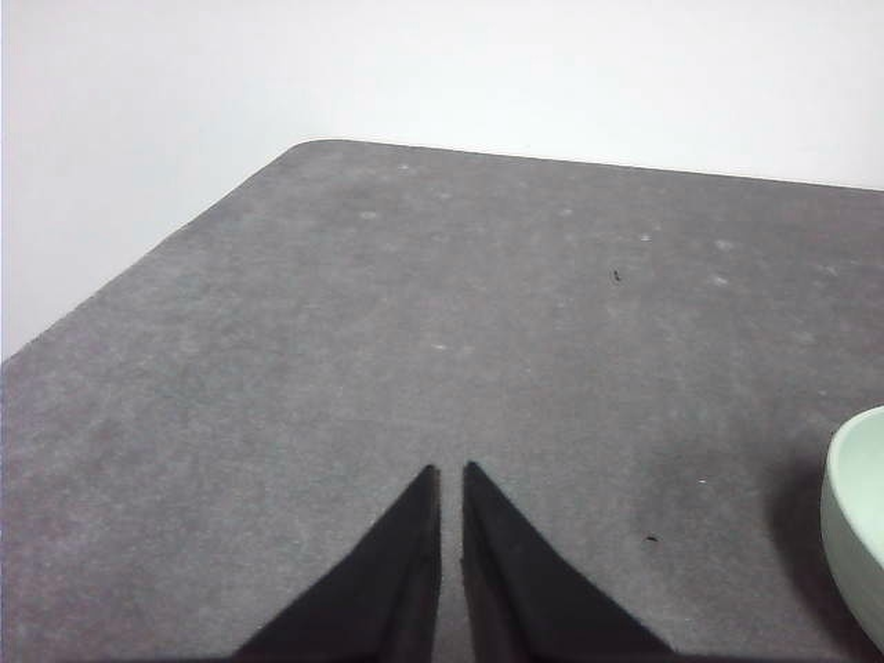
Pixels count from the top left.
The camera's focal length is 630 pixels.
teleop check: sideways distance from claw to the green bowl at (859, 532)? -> Best guess: 12.9 cm right.
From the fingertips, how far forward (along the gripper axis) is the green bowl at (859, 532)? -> Approx. 6.0 cm.
